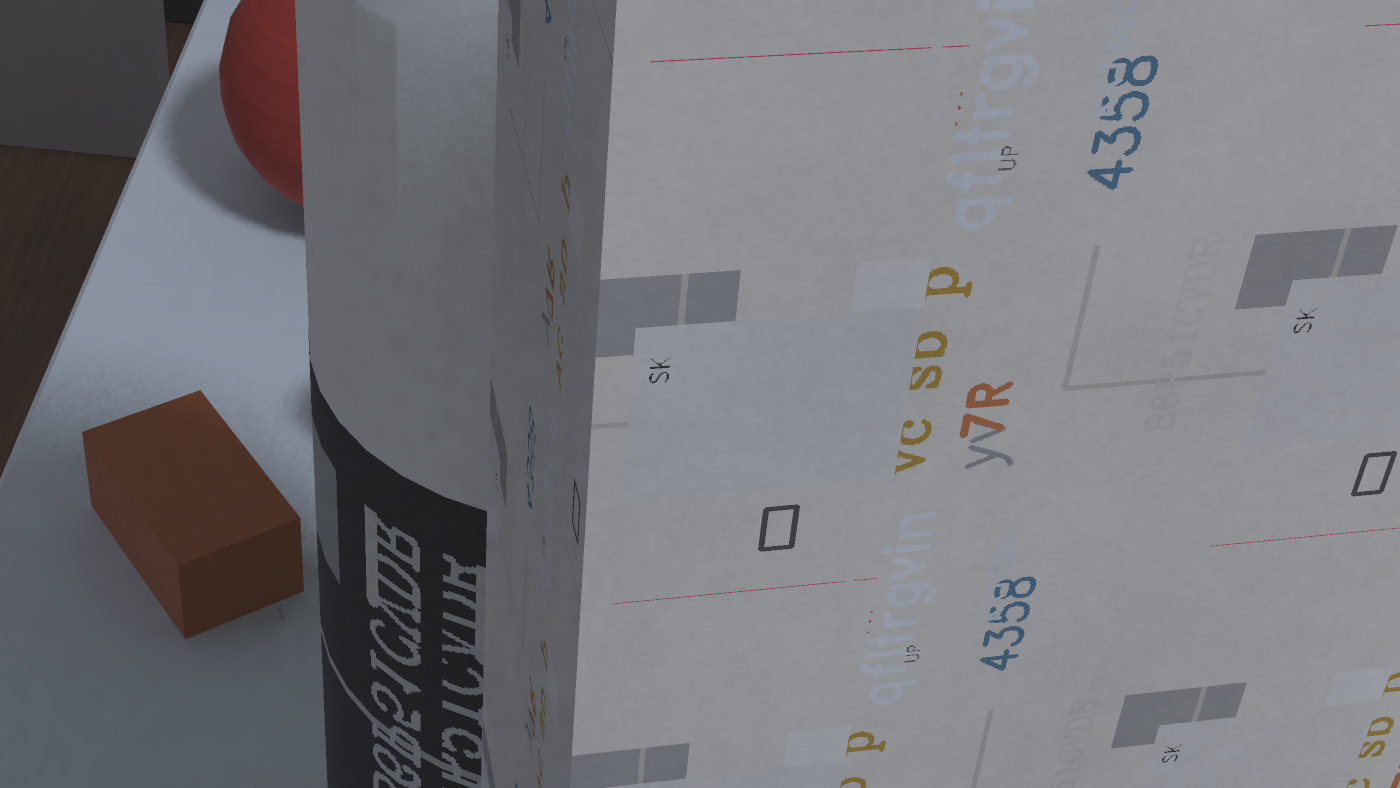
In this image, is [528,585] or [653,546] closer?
[653,546]

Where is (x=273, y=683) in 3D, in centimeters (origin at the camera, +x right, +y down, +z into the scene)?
(-9.4, 6.4, 52.4)

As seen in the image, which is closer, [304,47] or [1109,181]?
[1109,181]

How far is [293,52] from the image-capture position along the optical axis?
60.5cm

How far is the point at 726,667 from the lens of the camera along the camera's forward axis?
221 mm

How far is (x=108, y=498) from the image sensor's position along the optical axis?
1.792ft

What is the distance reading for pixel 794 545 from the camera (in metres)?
0.212

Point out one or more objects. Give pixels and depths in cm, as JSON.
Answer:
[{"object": "block", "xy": [194, 513], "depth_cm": 52.9}]

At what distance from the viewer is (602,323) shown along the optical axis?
19.1 centimetres

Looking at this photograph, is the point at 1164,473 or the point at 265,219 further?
the point at 265,219

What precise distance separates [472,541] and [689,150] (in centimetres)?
17.8

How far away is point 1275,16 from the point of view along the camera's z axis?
184mm

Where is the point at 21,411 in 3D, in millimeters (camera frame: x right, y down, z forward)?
(-525, 14, 1849)

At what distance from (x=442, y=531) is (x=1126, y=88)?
7.37 inches

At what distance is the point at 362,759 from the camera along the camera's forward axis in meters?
0.404

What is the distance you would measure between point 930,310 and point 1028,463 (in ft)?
0.072

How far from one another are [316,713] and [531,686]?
0.913 feet

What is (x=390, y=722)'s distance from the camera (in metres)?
0.390
